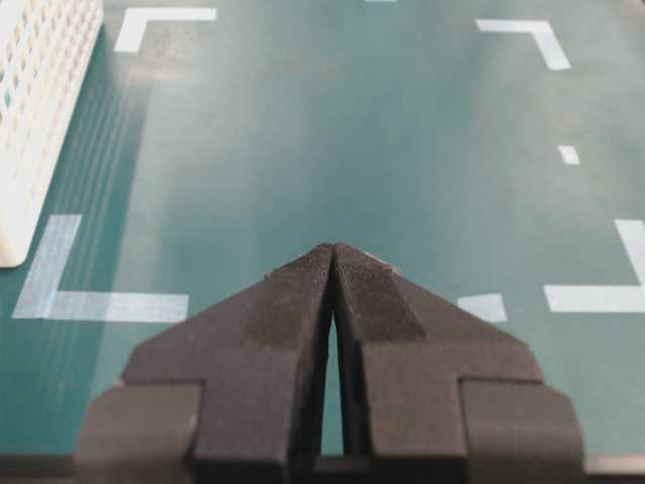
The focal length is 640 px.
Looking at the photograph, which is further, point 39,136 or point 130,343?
point 39,136

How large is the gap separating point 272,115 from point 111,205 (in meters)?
0.126

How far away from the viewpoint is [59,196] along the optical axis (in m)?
0.374

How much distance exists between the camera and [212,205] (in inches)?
14.77

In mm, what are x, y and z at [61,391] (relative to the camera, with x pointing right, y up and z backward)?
(-115, -71, -294)

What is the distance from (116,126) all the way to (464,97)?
0.788 ft

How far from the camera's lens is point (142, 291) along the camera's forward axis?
332mm

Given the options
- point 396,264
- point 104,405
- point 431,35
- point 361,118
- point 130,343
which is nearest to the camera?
point 104,405

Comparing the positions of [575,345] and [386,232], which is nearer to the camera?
[575,345]

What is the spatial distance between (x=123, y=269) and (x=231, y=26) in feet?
0.806

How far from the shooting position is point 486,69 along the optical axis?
480 mm

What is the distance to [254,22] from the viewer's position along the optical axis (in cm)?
50.7

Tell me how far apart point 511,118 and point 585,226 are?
102 mm

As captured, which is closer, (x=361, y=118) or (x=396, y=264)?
(x=396, y=264)

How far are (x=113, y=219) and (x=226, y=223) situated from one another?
0.064 meters

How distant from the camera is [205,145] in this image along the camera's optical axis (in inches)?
16.12

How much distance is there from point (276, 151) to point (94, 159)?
11.3 centimetres

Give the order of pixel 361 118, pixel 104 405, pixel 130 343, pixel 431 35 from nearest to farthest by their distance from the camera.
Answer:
1. pixel 104 405
2. pixel 130 343
3. pixel 361 118
4. pixel 431 35

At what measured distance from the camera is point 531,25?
52.3 centimetres

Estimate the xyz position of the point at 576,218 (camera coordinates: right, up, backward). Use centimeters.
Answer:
(15.9, 1.2, -38.2)

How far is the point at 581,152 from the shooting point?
16.61 inches

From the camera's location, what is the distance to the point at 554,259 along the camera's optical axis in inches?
14.16

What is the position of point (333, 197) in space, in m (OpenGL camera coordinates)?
(0.013, 0.024, -0.384)
